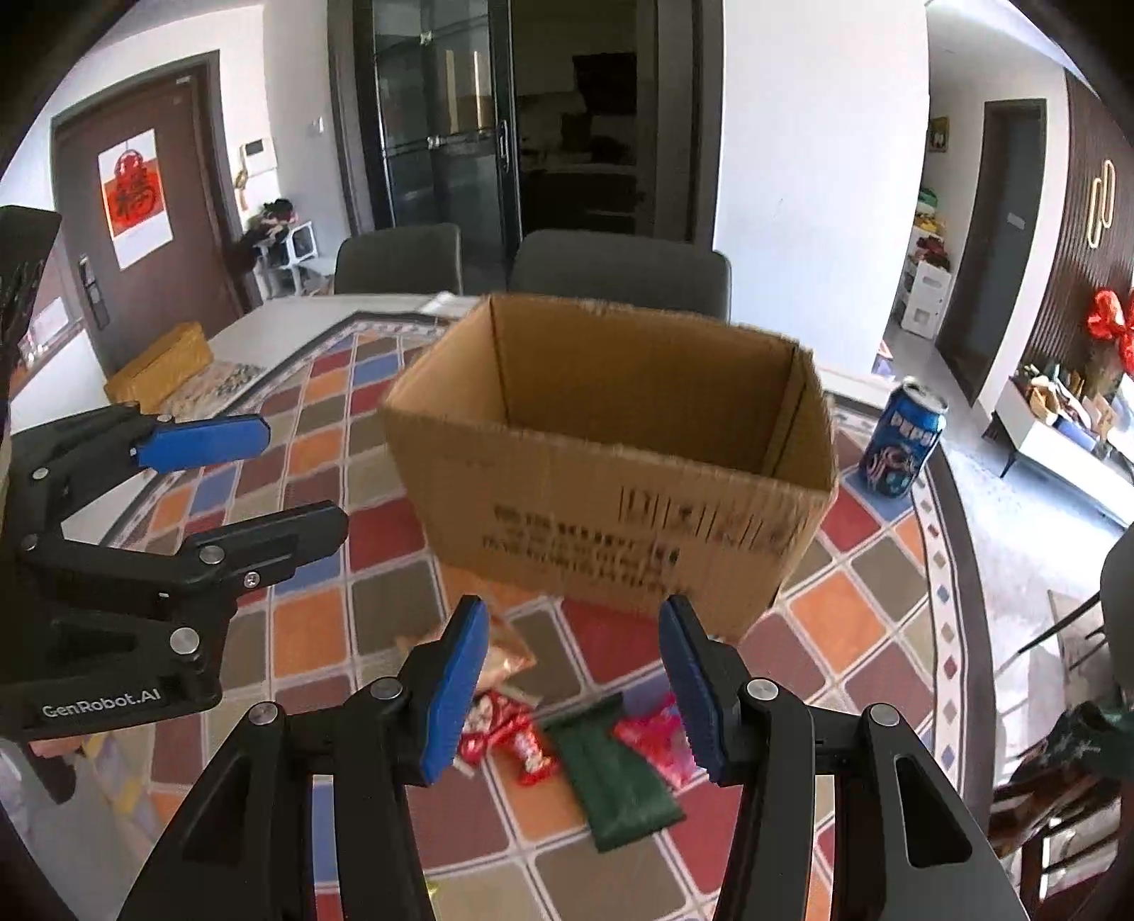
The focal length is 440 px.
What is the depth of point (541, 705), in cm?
24.6
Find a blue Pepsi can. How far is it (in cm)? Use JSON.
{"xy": [907, 433], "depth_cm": 30.0}
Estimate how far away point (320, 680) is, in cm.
24.9
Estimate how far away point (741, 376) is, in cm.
28.2
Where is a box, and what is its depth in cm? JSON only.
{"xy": [612, 455], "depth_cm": 18.0}
